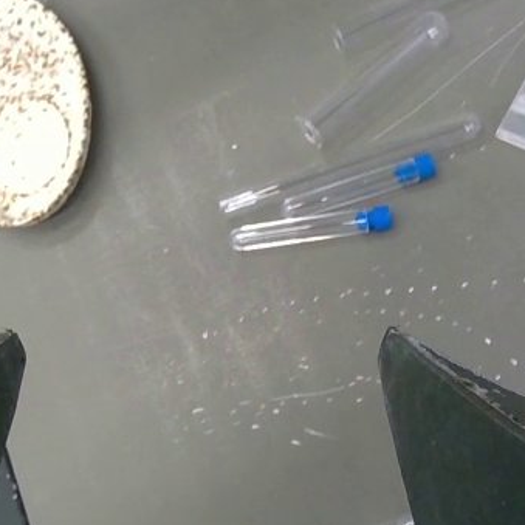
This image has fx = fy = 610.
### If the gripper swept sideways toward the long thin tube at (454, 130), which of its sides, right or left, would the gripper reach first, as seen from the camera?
left

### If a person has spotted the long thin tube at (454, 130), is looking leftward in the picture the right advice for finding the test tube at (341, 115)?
yes

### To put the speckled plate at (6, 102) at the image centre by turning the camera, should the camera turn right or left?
left

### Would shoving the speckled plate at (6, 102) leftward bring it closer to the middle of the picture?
no

